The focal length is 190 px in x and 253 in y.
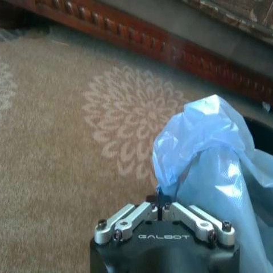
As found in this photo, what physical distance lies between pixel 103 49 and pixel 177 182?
689mm

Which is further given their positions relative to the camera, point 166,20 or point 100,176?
point 166,20

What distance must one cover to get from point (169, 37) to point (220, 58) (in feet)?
0.719

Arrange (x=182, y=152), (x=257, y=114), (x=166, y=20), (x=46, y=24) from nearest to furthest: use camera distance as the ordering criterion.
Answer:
(x=182, y=152) → (x=166, y=20) → (x=46, y=24) → (x=257, y=114)

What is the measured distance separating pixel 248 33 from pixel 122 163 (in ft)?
1.715

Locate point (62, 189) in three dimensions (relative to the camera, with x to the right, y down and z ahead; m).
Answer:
(-0.151, 0.082, 0.391)

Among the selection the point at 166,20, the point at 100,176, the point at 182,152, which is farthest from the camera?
the point at 166,20

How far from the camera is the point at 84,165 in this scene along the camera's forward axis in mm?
437

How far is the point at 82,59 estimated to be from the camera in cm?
68.4

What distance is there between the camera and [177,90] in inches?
30.48

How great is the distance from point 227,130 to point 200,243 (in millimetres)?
78

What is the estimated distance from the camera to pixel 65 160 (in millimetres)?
432

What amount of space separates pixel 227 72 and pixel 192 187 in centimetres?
66.9

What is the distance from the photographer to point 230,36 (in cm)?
65.1

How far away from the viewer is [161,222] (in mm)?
140

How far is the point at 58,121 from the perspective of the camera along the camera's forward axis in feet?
1.608

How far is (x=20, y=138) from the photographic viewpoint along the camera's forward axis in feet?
1.403

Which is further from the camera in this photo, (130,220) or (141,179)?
(141,179)

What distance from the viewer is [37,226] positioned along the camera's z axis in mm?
339

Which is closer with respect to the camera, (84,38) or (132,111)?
(132,111)

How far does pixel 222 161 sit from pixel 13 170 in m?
0.393

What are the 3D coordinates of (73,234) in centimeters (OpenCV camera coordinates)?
(-11.6, 13.6, 34.9)

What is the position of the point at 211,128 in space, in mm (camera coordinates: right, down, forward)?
(67, -6, 161)
